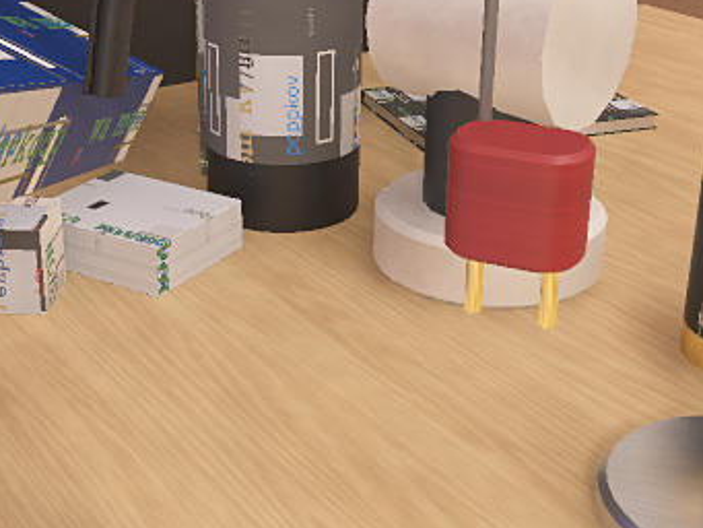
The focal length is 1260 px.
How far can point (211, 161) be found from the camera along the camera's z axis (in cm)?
70.0

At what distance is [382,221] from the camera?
2.070 ft

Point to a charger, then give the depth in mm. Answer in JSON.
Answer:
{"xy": [518, 203], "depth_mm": 290}

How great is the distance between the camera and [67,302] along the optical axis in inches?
23.98

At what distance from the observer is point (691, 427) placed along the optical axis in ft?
1.621

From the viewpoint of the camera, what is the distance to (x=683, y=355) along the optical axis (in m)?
0.575

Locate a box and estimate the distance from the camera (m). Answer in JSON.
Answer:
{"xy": [145, 232], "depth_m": 0.619}

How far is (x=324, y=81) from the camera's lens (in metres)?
0.662
